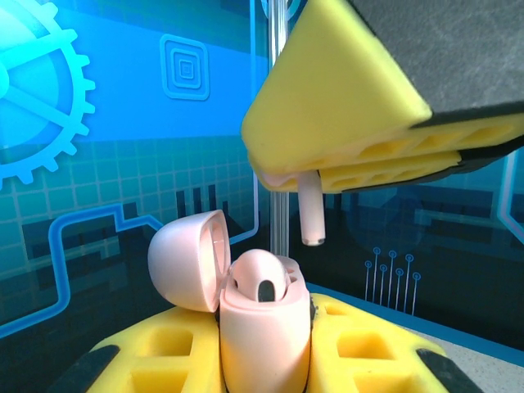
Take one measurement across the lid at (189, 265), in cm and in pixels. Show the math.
Physical size ≈ 2.2 cm
Endpoints: (189, 216), (189, 309)
Size in pixels = 309 - 216 = 93 px
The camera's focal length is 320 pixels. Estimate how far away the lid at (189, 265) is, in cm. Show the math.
Distance = focal length * physical size / size in pixels = 320 * 2.2 / 93 = 7.6 cm
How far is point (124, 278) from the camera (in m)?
0.57
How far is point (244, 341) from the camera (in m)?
0.07
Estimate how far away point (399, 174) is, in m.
0.10
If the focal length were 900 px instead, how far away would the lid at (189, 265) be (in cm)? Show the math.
Distance = focal length * physical size / size in pixels = 900 * 2.2 / 93 = 21.3 cm
